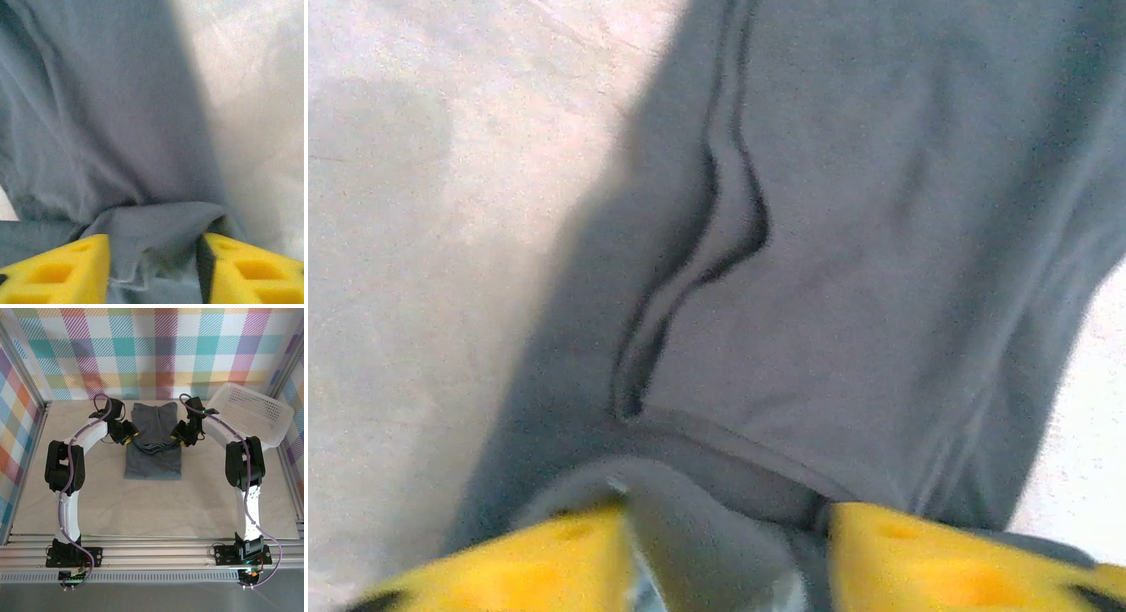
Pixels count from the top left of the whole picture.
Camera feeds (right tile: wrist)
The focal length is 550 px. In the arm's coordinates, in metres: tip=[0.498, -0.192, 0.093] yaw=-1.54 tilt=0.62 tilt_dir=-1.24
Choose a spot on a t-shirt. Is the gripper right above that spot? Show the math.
T-shirt: at (876, 241)
Going straight down, the gripper lands at: (734, 532)
Offset right in the picture ≈ 0.102 m
Offset up in the picture ≈ 0.035 m
Picture right, in the arm's axes = (cos(yaw), sin(yaw)) = (cos(-1.54), sin(-1.54)) = (0.031, -1.000)
Picture up, in the arm's axes = (-sin(yaw), cos(yaw)) = (1.000, 0.031)
Move = offset right · picture right + offset up · picture up = 0.102 · (0.031, -1.000) + 0.035 · (1.000, 0.031) = (0.038, -0.101) m
Target = tip + move = (0.498, -0.192) + (0.038, -0.101) = (0.536, -0.293) m
Distance to move = √(0.038² + (-0.101)²) = 0.108 m
Lined up (within 0.02 m)? 0.108 ≥ 0.02, so no
